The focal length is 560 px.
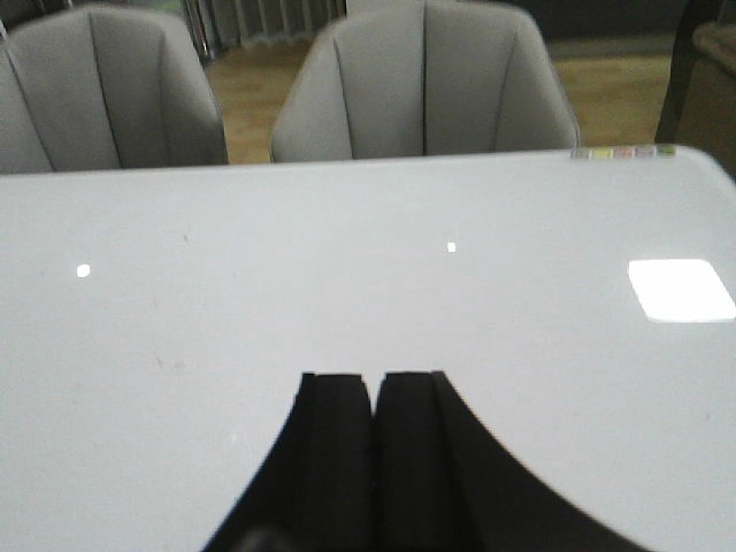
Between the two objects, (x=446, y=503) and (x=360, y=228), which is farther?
(x=360, y=228)

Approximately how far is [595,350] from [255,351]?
1.031 ft

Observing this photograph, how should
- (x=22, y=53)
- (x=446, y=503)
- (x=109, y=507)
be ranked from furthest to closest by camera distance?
(x=22, y=53) → (x=109, y=507) → (x=446, y=503)

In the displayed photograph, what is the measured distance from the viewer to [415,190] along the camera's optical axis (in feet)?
2.496

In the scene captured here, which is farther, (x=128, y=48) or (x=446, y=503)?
(x=128, y=48)

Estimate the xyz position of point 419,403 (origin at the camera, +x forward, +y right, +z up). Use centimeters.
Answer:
(10.4, 1.0, -2.6)

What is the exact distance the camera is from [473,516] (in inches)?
2.87

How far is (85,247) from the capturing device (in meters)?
0.714

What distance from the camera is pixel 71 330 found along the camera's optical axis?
0.593 metres

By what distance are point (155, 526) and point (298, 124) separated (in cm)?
63.1

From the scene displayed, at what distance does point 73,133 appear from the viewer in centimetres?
109.6

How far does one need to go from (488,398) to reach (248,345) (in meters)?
0.232

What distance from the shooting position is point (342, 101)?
0.927m

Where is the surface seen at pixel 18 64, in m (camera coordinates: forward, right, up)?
(1.035, -0.627, 0.359)

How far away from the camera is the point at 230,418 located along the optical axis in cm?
48.8

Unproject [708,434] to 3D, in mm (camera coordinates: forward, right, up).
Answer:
(438, 265, -132)

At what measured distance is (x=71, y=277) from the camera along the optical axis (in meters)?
0.666

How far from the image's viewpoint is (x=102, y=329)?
0.590 m

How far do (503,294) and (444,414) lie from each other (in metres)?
0.500

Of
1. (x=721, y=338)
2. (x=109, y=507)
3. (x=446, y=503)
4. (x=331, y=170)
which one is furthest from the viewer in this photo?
(x=331, y=170)

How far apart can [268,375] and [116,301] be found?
0.718ft

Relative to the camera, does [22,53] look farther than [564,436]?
Yes

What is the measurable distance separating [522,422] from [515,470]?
0.402m
